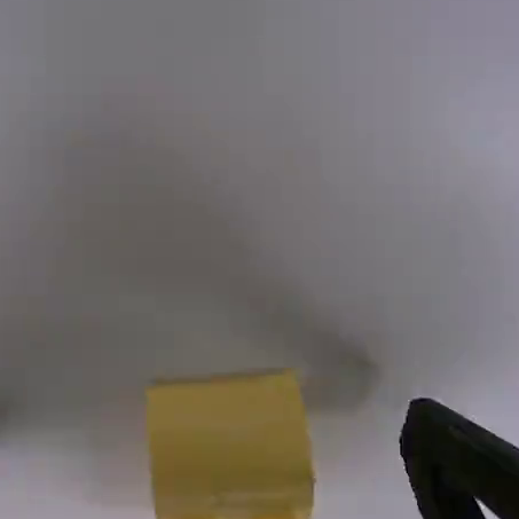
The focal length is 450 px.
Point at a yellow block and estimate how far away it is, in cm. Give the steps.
Pixel: (229, 440)
Endpoints: (152, 464), (309, 450)
Size in the image = sqrt((309 - 152)^2 + (464 - 450)^2) = 158 px
Real size ≈ 3.2 cm
Distance from the camera = focal length * real size / size in the image = 450 * 3.2 / 158 = 9.1 cm
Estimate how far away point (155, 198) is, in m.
0.074
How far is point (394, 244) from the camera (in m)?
0.082
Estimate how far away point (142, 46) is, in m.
0.063
